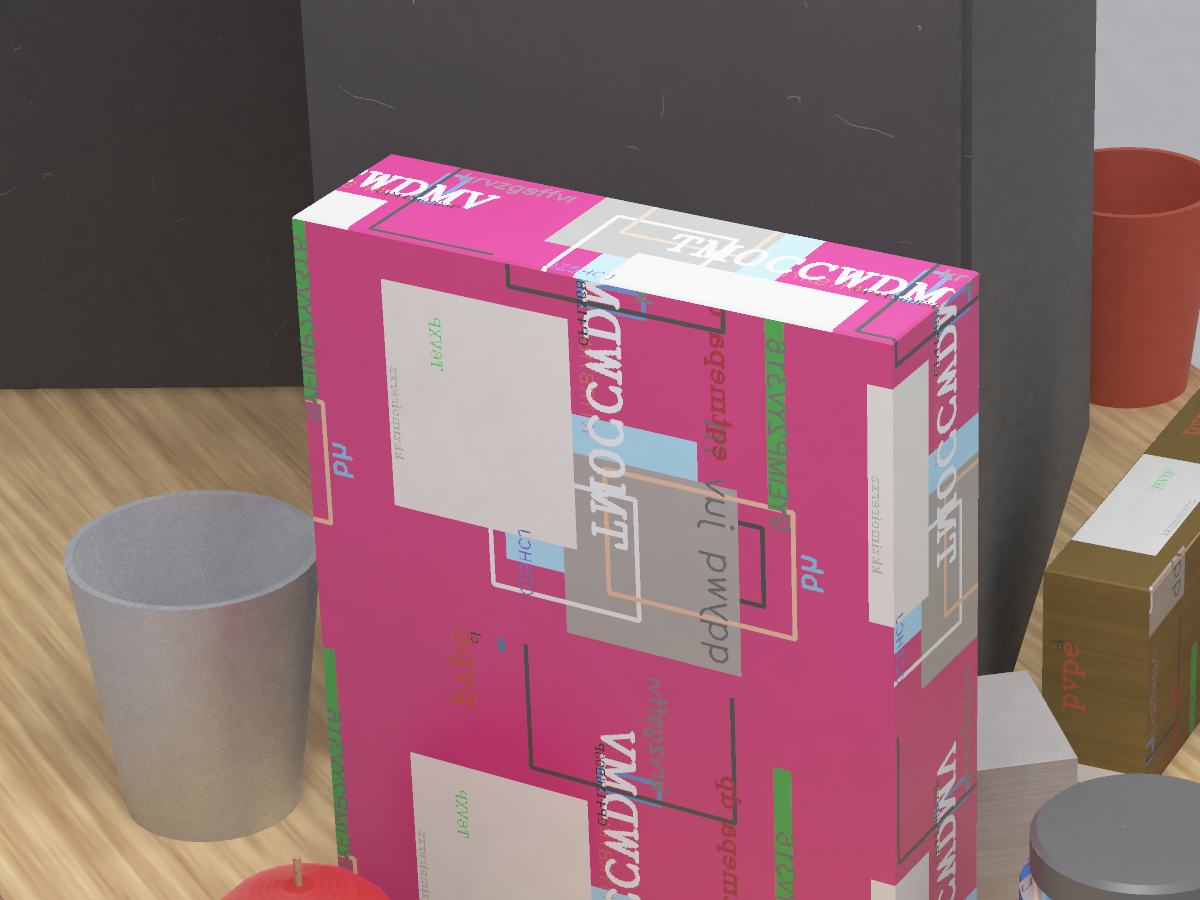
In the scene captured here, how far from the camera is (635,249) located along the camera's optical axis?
1.31 m

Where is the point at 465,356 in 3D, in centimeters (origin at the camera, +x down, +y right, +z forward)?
(-2.9, -4.1, 133.2)

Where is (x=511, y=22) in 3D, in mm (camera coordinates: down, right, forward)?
(-140, -29, 1425)

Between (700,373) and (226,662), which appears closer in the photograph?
(700,373)

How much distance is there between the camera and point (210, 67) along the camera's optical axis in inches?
70.48

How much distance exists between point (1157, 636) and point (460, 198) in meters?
0.32

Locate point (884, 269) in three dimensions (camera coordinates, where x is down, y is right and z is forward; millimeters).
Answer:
(-54, 84, 1294)

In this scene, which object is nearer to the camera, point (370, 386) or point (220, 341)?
point (370, 386)

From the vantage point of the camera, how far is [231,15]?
1779 millimetres

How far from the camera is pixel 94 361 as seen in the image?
6.078 ft

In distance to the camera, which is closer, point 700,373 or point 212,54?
point 700,373

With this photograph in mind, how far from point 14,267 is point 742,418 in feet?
2.04

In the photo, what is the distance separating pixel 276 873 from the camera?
1.39 meters

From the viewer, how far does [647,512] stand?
1.32 metres

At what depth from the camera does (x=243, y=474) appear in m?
1.78

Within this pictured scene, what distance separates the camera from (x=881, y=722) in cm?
130.6

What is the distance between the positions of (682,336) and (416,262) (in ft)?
0.31

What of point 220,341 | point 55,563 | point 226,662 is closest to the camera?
point 226,662

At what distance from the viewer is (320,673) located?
163.3 centimetres

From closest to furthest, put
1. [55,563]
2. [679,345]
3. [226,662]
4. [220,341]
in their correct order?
[679,345], [226,662], [55,563], [220,341]

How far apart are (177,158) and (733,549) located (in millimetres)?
565

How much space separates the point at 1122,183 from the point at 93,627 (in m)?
0.55

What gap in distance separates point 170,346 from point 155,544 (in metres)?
0.31
